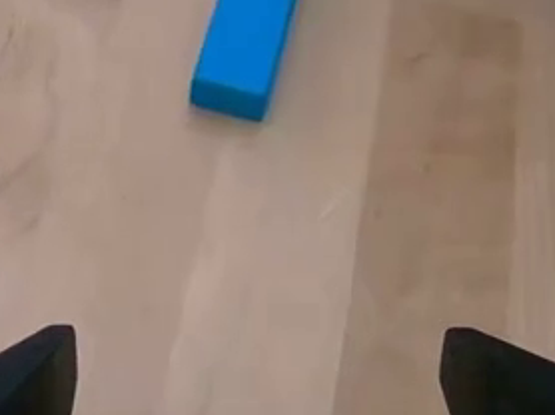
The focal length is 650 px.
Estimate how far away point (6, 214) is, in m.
0.190
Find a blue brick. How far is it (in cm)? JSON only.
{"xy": [232, 84], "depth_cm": 19.7}
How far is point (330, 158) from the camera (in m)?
0.207
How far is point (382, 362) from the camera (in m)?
0.184
